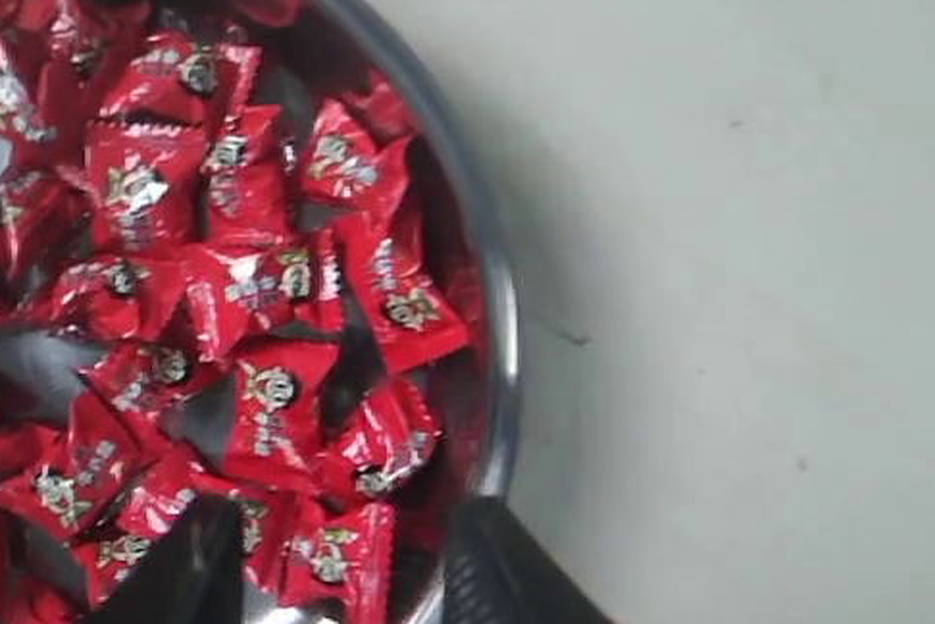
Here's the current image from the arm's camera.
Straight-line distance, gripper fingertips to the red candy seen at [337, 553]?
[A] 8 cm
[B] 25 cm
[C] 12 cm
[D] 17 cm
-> C
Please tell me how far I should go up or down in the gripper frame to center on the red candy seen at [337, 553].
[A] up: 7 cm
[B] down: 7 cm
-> B
